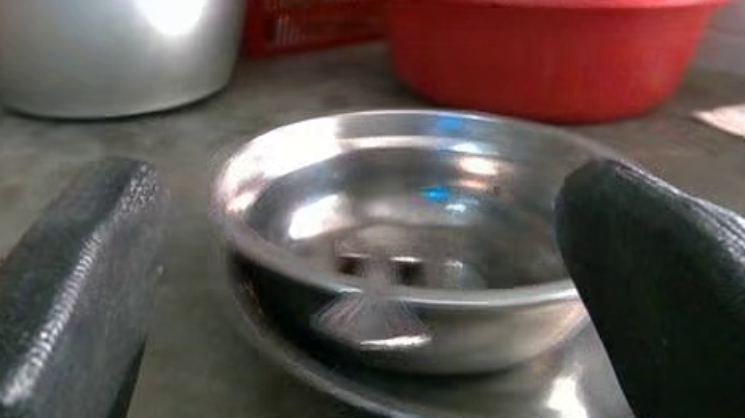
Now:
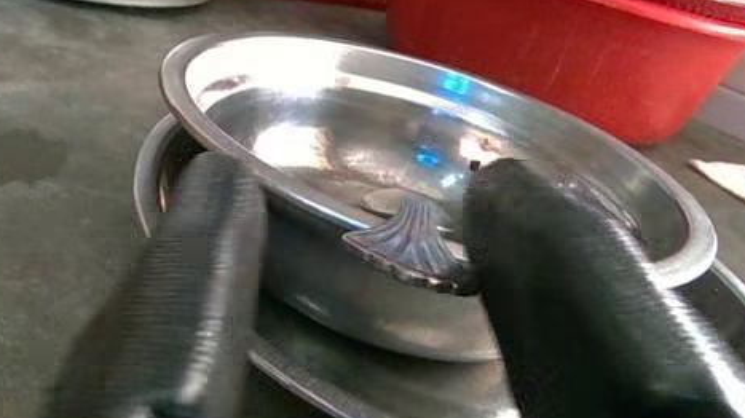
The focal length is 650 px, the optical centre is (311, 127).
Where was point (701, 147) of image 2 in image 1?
[704, 96]
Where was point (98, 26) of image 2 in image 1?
[143, 135]
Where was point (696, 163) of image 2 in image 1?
[700, 115]
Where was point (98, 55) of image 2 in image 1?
[154, 163]
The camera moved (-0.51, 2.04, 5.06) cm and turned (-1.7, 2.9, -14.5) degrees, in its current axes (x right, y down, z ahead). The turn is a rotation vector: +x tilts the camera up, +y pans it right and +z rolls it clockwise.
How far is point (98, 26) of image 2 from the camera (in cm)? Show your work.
In image 1: (143, 135)
Lens distortion: small
Corrected for the turn = (143, 135) rotated by (1.7, -2.9, 14.5) degrees = (113, 69)
Disparity in y = 69 - 26 = 43 px
Pixels from centre = 69 - 127 = -58 px
Depth = (focal length · move down - pixels from centre · move ahead) / disparity = (650 · 2.04 - (-58) · 5.06) / 43 = (1326 - (-293.48)) / 43 = 1619.48 / 43 = 37.7 cm
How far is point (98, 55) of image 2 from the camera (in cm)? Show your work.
In image 1: (154, 163)
Lens distortion: small
Corrected for the turn = (154, 163) rotated by (1.7, -2.9, 14.5) degrees = (117, 99)
Disparity in y = 99 - 55 = 44 px
Pixels from centre = 99 - 127 = -28 px
Depth = (focal length · move down - pixels from centre · move ahead) / disparity = (650 · 2.04 - (-28) · 5.06) / 44 = (1326 - (-141.68)) / 44 = 1467.68 / 44 = 33.4 cm
